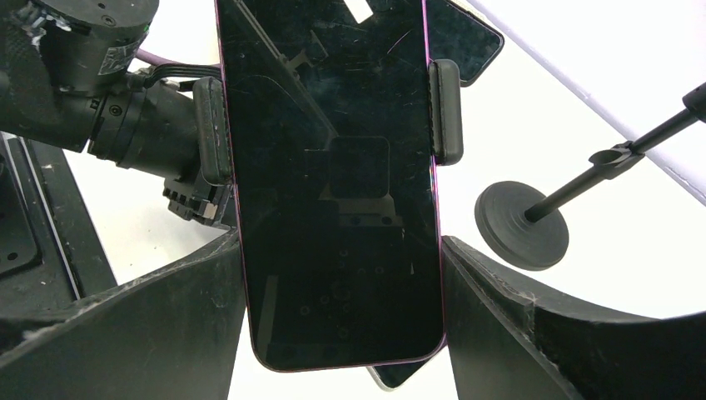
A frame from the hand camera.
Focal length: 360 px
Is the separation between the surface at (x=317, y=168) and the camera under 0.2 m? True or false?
True
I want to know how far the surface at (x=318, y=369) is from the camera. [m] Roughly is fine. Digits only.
0.12
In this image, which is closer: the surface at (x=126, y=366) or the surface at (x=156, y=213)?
surface at (x=126, y=366)
